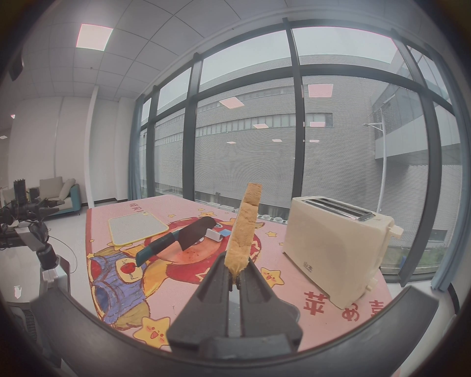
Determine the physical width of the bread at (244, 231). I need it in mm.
~16 mm
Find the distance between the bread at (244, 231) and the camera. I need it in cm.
~8.2 cm
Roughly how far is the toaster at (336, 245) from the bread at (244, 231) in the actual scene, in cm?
~20.4 cm
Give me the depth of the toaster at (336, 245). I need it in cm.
~17.2 cm
